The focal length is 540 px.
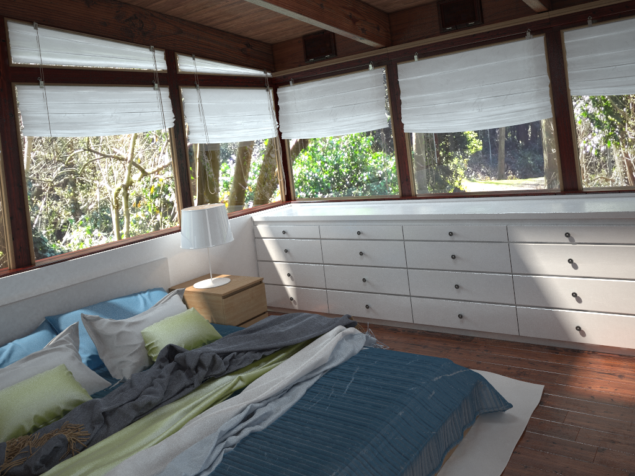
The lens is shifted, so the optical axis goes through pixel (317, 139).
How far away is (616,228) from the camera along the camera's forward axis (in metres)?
3.22

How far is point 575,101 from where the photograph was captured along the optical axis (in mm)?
3966

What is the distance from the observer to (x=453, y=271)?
3.85 meters

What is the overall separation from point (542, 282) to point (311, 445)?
2.02 meters

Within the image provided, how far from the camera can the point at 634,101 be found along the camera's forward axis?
3.75 m

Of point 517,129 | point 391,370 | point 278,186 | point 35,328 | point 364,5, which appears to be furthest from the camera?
point 278,186

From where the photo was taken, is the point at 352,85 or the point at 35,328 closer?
the point at 35,328

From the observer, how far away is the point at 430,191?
4691 mm

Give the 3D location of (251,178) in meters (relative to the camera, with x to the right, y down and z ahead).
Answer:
(-0.64, 0.37, 5.23)

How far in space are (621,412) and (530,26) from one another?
8.53ft

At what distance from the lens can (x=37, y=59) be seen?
3.62m

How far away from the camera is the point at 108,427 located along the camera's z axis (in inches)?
91.8

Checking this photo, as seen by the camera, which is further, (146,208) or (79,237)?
(146,208)

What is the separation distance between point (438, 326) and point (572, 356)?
0.94 metres

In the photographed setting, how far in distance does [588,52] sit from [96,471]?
12.3 feet

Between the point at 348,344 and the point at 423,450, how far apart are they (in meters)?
0.84

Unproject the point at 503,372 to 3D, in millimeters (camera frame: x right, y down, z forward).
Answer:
(1111, 1390, 3236)

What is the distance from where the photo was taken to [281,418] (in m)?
2.39

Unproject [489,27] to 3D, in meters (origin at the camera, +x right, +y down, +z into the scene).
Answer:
(1.35, -0.88, 4.23)

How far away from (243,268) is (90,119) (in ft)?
6.15

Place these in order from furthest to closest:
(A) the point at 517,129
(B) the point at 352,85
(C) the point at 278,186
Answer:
(C) the point at 278,186 > (B) the point at 352,85 > (A) the point at 517,129

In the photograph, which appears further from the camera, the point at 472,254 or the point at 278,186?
the point at 278,186

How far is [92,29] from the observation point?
405 cm
